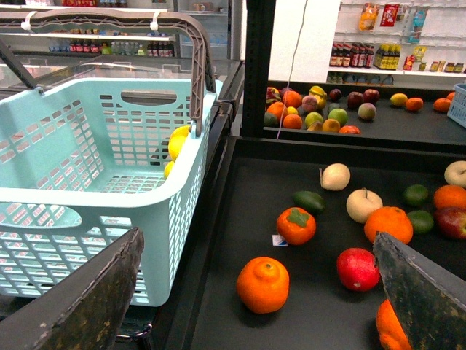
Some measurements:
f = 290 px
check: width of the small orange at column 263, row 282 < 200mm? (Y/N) Y
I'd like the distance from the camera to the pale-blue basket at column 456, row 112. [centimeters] roughly 137.4cm
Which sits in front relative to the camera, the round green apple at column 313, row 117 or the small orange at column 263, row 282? the small orange
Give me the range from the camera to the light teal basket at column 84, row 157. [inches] roughly 20.5in
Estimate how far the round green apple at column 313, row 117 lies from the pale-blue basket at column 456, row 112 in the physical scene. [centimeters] roughly 76.0cm
